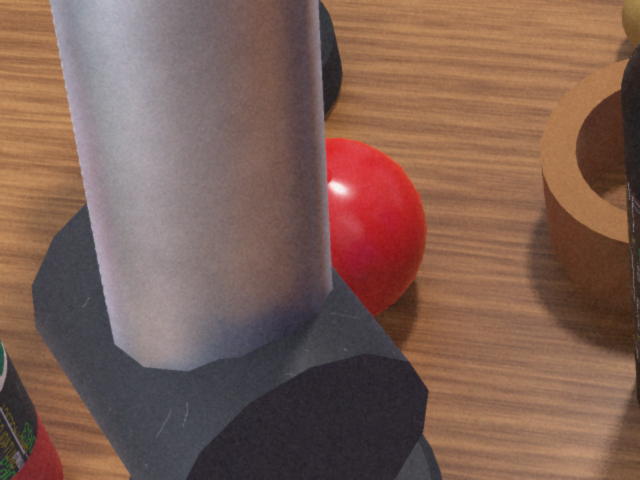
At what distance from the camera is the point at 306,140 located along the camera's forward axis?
0.569 m

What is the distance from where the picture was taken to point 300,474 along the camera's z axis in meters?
0.646

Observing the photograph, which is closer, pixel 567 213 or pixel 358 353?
pixel 358 353

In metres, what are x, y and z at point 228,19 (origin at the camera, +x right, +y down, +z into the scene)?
(-0.024, -0.058, 0.513)

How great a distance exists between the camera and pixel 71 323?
660 mm

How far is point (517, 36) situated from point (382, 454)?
0.325 m

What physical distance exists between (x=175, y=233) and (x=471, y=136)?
13.77 inches

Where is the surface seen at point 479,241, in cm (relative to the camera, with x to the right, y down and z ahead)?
(7.0, 0.1, 86.1)

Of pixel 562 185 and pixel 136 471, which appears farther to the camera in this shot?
pixel 562 185

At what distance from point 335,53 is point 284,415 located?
0.327m

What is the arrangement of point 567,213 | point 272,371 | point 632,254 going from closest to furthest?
point 272,371 → point 632,254 → point 567,213

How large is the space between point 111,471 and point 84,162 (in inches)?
10.71

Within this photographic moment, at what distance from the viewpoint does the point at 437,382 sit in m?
0.820

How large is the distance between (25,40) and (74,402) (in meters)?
0.225

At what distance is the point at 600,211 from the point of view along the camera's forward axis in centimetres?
80.0

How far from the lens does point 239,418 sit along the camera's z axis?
0.606 meters

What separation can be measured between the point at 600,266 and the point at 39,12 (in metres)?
0.342

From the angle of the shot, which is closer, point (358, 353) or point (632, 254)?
point (358, 353)

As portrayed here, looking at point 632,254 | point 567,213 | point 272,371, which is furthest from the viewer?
point 567,213

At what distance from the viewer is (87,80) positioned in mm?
539

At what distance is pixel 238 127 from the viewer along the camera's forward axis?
54.3 cm

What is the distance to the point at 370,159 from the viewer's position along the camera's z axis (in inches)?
31.91

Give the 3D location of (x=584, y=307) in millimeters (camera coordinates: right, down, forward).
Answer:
(113, 29, 831)
